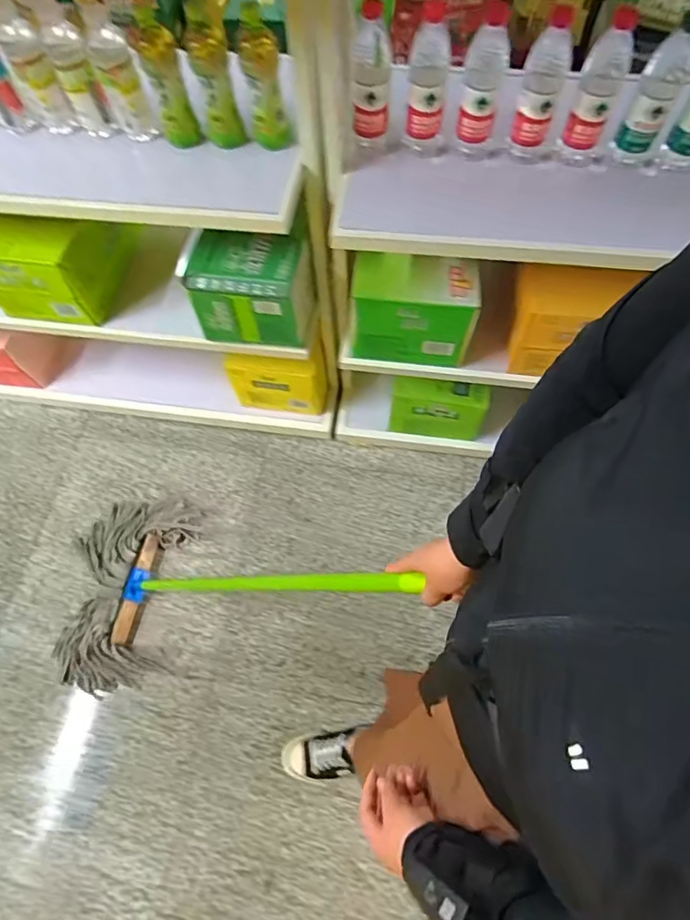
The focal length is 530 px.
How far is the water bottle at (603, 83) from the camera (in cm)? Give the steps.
Endpoints: (628, 5), (573, 162)
Physical size ≈ 26.6 cm
Apparent size = √((628 - 573)² + (162 - 5)²) = 166 px
Depth = focal length × physical size / apparent size = 530 × 26.6 / 166 = 84.9 cm
